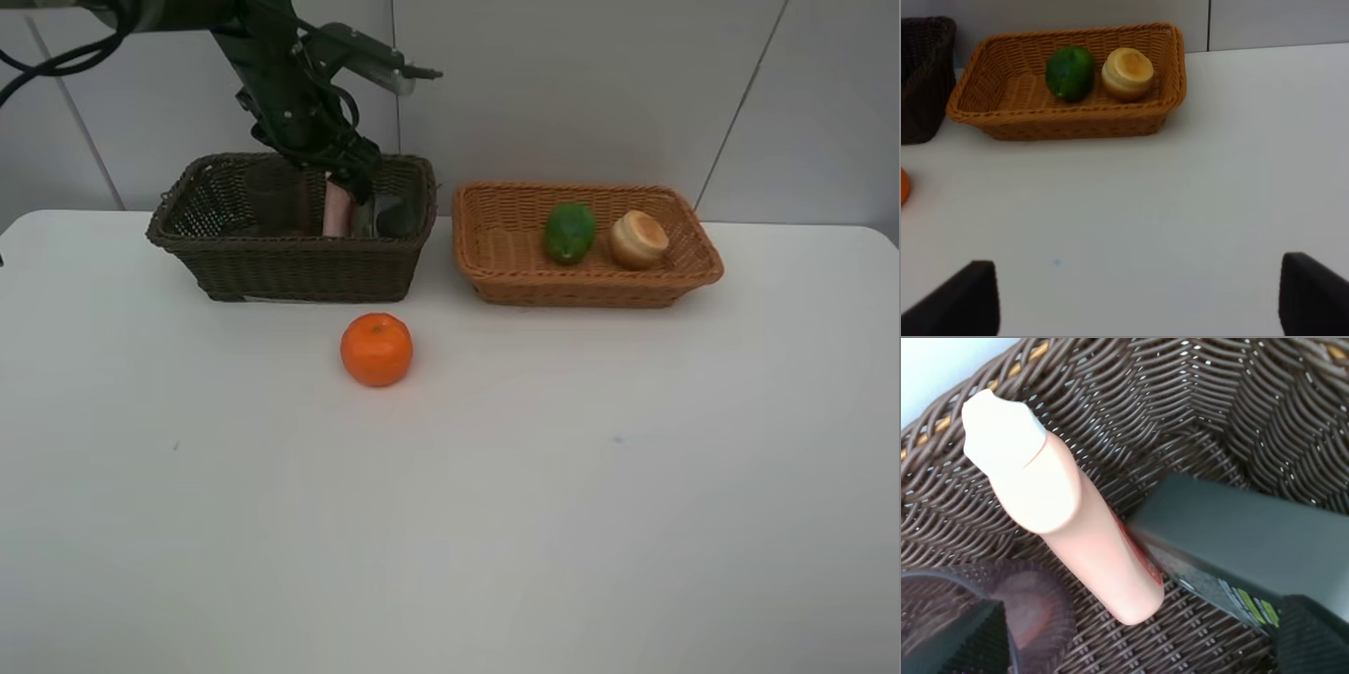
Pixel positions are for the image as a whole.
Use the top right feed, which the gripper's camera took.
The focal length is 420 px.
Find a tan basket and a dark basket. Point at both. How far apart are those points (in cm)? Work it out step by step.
Tan basket: at (1068, 130), depth ≈ 53.5 cm
Dark basket: at (921, 77), depth ≈ 52.7 cm
Difference across the image ≈ 19.1 cm
Depth difference = 53.5 - 52.7 = 0.8 cm
Total distance = sqrt(difference across the image^2 + depth difference^2) = sqrt(19.1^2 + 0.8^2) = 19.1 cm
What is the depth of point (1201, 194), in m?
0.473
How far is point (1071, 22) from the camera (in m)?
0.634
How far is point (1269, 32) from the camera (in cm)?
63.5
